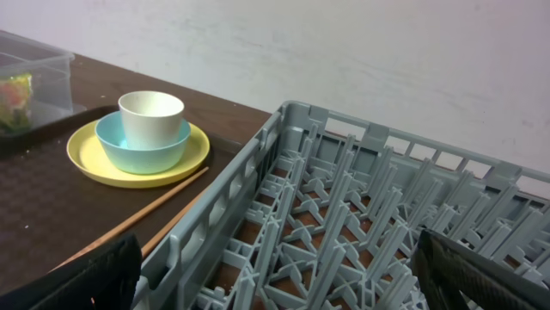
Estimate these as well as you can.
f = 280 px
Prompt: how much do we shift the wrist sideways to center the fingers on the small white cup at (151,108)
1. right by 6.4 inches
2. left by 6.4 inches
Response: 2

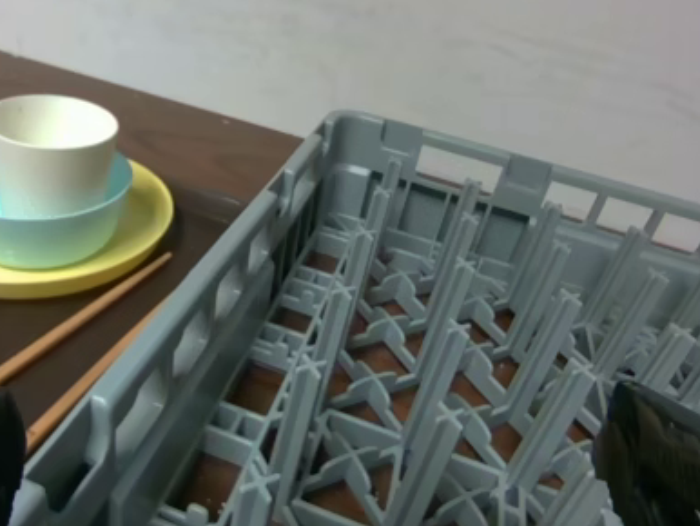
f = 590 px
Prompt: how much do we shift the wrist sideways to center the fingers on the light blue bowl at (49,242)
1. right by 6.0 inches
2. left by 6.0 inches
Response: 2

